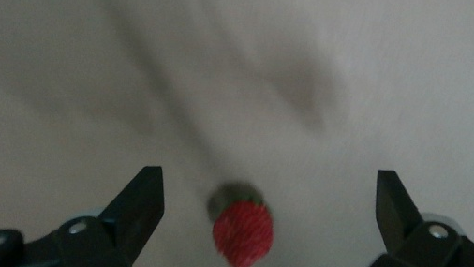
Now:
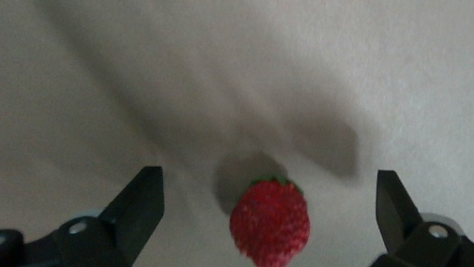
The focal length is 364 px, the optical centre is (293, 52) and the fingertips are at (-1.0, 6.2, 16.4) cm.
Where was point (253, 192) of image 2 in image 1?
[233, 209]
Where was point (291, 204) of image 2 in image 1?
[261, 221]
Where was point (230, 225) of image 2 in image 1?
[215, 228]
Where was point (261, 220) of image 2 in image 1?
[236, 231]
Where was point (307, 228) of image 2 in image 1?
[271, 239]
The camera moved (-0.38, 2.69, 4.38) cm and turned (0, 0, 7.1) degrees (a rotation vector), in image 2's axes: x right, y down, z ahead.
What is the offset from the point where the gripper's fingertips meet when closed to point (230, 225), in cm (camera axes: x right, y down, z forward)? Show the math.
Match in image 1: (215, 228)
Lens distortion: small
With the camera's turn undone = (215, 228) rotated by (0, 0, -7.1) degrees = (237, 236)
Disparity in y = 236 - 225 = 11 px
Pixels from centre = 236 - 52 = 184 px
Depth = (focal length * move down - pixels from centre * move ahead) / disparity = (364 * 2.69 - 184 * 4.38) / 11 = (979.16 - 805.92) / 11 = 173.24 / 11 = 15.7 cm
Right of the camera = (x - centre x) * depth / focal length = (230 - 293) * 15.7 / 364 = -2.7 cm
Down from the camera = (y - centre y) * depth / focal length = (225 - 52) * 15.7 / 364 = 7.5 cm
From the fingertips = (right, down, depth) - fingertips = (-2.7, 7.5, 15.7) - (-1.0, 6.2, 16.4) = (-1.7, 1.3, -0.7) cm
Would the fingertips close on that exact spot? maybe
